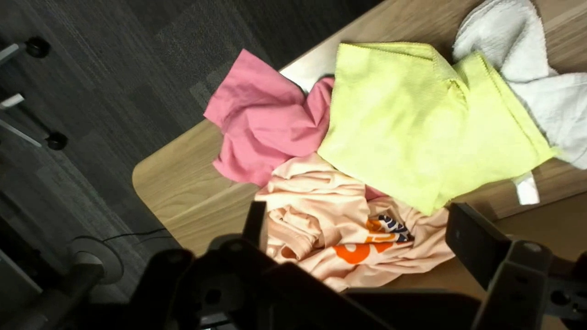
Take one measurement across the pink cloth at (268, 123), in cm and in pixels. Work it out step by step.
Real span ~ 16.6 cm
Endpoints: (207, 105), (322, 140)
Span in the image = sqrt((322 - 207)**2 + (140 - 105)**2) = 120 px
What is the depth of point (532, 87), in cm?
32.9
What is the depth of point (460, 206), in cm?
15.0
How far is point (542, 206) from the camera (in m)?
0.420
